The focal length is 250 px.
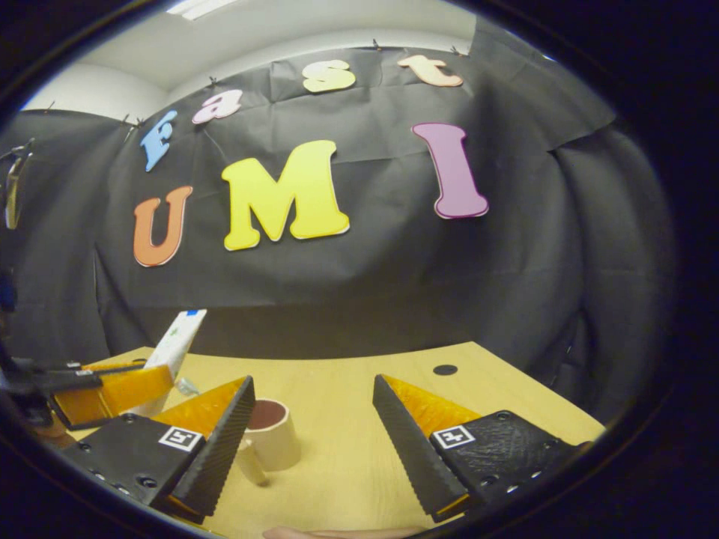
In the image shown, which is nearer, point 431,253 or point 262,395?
point 262,395

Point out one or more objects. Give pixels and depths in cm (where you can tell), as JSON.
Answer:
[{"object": "light wooden desk", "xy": [357, 457]}, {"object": "beige cup", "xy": [274, 439], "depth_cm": 17.0}]

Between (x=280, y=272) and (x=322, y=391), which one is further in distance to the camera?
(x=280, y=272)

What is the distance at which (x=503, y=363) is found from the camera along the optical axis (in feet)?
1.329

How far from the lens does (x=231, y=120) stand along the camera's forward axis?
0.622 metres

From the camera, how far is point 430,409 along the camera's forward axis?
9.7cm

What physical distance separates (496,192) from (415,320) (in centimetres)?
42.8

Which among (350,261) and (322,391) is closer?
(322,391)

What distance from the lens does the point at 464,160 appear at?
1.695 ft

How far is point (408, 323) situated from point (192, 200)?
2.518ft

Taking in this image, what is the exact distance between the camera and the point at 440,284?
55.5cm

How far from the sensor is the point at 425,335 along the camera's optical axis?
22.74 inches

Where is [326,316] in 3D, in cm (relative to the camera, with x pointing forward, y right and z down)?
(57.8, -7.8, 13.1)

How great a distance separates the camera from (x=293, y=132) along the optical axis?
1.980 feet

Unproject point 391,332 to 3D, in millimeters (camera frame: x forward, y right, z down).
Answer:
(580, 84, 178)

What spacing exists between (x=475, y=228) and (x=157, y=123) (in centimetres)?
140.7

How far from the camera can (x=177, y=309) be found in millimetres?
571

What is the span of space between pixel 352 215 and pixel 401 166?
0.632 ft
